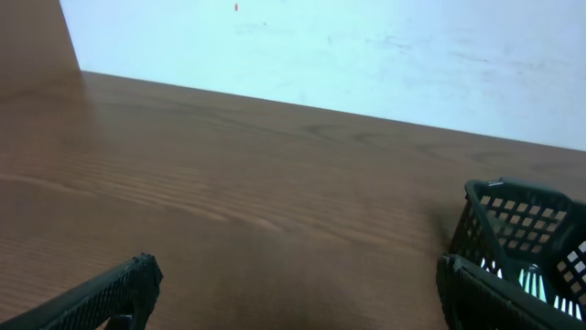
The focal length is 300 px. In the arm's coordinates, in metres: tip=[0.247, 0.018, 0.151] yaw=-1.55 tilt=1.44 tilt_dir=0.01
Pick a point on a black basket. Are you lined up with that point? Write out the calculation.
Black basket: pixel (519, 236)
Spot straight below the gripper: below the image
Error right in the image ≈ 0.255 m
Error up in the image ≈ 0.160 m
Image right, in the arm's axes = (cos(yaw), sin(yaw)) = (cos(-1.55), sin(-1.55)) = (0.021, -1.000)
Image up, in the arm's axes = (-sin(yaw), cos(yaw)) = (1.000, 0.021)
Move = error right · image right + error up · image up = 0.255 · (0.021, -1.000) + 0.160 · (1.000, 0.021) = (0.165, -0.252) m
New position = tip + move = (0.247, 0.018) + (0.165, -0.252) = (0.412, -0.234) m
Length of the move = √(0.165² + (-0.252)²) = 0.301 m
Lined up (within 0.02 m)? 0.301 ≥ 0.02, so no
